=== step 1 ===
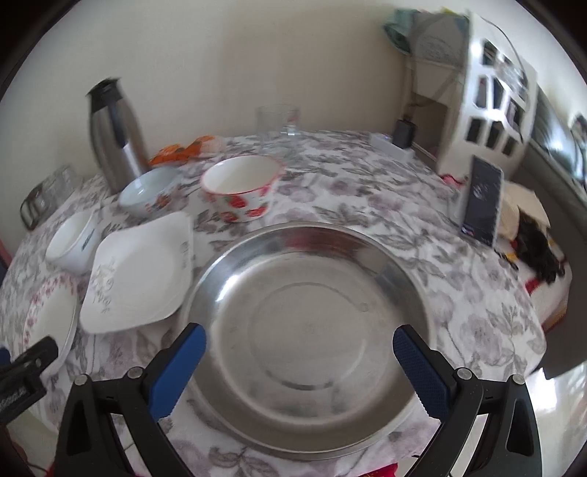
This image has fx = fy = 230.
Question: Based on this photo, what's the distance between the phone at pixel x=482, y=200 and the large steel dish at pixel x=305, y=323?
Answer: From the phone at pixel x=482, y=200 to the large steel dish at pixel x=305, y=323 it is 34.4 cm.

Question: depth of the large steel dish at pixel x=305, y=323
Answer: In this image, the depth of the large steel dish at pixel x=305, y=323 is roughly 21.2 cm.

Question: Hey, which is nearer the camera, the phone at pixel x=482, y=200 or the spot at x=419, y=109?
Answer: In this photo, of the phone at pixel x=482, y=200 and the spot at x=419, y=109, the one closer to the camera is the phone at pixel x=482, y=200.

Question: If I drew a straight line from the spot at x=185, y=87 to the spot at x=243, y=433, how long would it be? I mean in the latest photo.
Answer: Going straight from the spot at x=185, y=87 to the spot at x=243, y=433 covers 70.0 cm.

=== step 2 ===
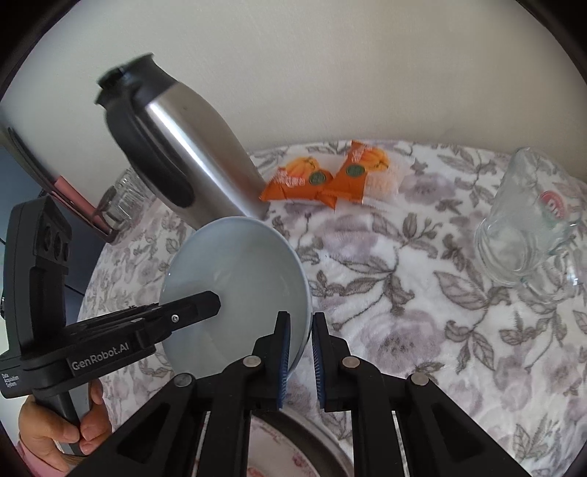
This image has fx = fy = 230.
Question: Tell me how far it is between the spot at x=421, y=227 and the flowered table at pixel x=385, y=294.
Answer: Measured point to point, the spot at x=421, y=227 and the flowered table at pixel x=385, y=294 are 8.1 cm apart.

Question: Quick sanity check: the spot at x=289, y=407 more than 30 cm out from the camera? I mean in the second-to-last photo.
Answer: no

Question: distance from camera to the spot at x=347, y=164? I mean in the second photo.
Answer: From the lens, the spot at x=347, y=164 is about 24.0 cm away.

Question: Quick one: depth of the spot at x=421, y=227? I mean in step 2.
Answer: The estimated depth of the spot at x=421, y=227 from the camera is 21.0 cm.

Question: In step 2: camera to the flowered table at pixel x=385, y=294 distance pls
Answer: The flowered table at pixel x=385, y=294 has a depth from the camera of 19.9 cm.

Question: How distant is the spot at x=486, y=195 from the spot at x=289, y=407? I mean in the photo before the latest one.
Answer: In the real scene, the spot at x=289, y=407 and the spot at x=486, y=195 are separated by 41.2 cm, point to point.

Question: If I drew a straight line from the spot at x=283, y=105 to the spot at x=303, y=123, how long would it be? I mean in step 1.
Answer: distance from the spot at x=283, y=105 to the spot at x=303, y=123 is roughly 22.5 cm

